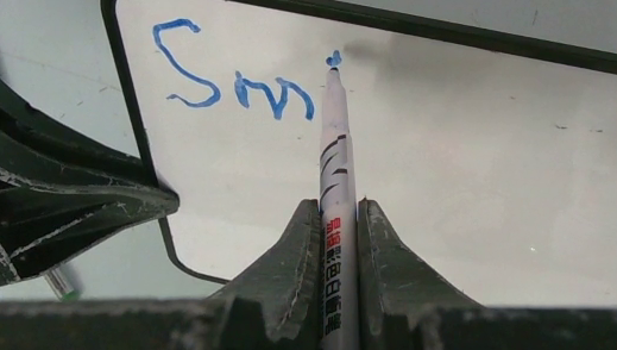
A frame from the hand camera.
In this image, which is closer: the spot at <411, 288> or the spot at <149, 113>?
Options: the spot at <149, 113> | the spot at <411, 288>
the spot at <411, 288>

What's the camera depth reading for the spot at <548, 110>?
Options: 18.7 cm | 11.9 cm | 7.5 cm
18.7 cm

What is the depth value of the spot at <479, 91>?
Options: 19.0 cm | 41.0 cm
19.0 cm

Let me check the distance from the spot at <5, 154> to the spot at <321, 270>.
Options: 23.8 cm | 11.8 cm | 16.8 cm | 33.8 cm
16.8 cm

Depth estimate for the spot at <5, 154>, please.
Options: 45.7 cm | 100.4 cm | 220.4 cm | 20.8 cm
20.8 cm

